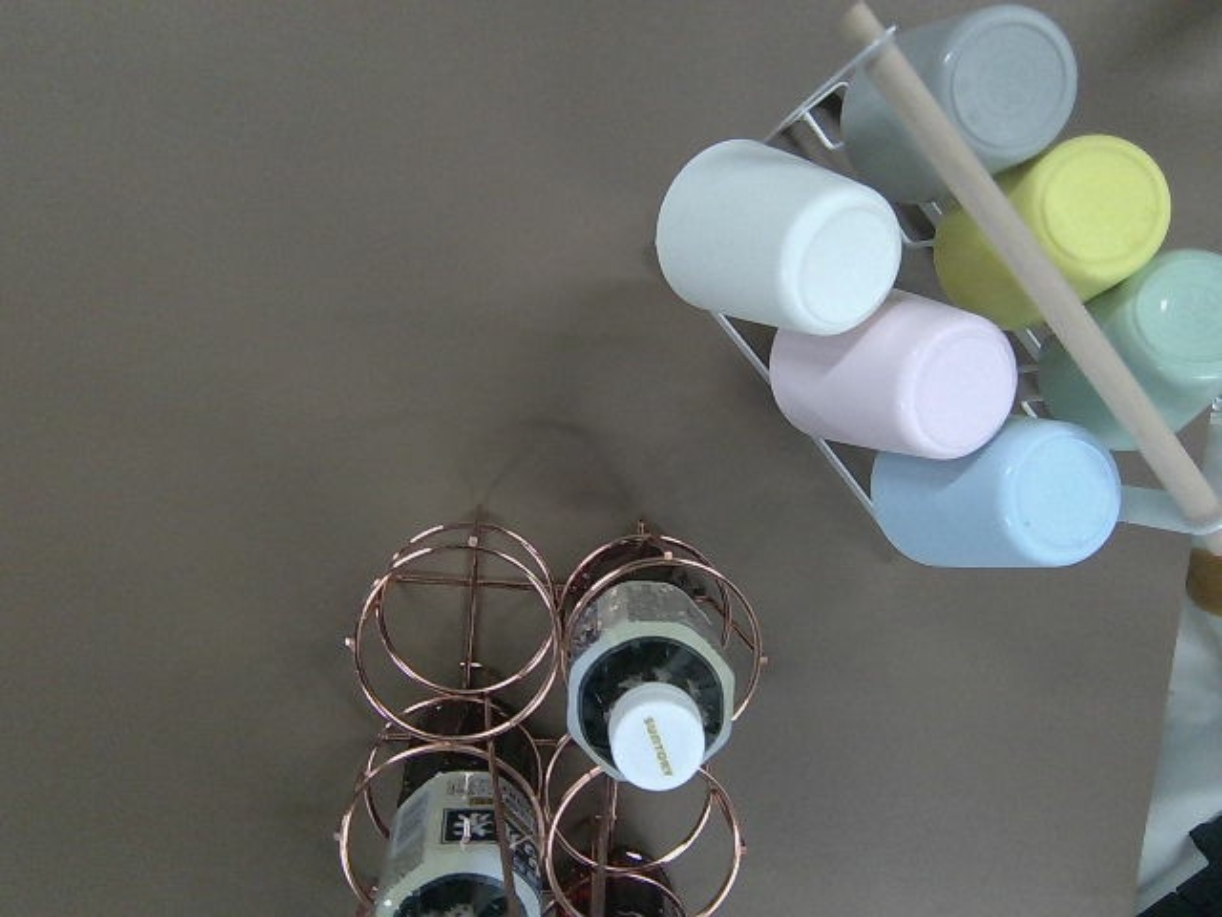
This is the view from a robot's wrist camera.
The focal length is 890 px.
Seen from the camera, the bottle located at (652, 677) lies at a depth of 0.338 metres.
The physical width of the bottle located at (652, 677) comes out to 0.064 metres.
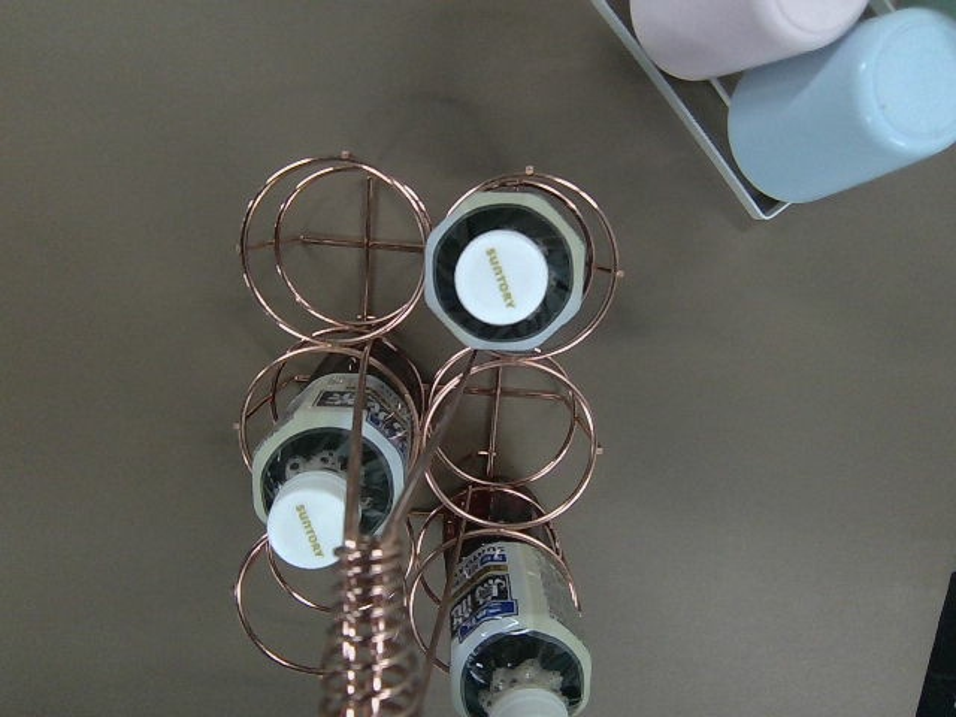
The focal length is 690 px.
Seen from the camera, the bottle located at (505, 257) lies at a depth of 0.278 metres.
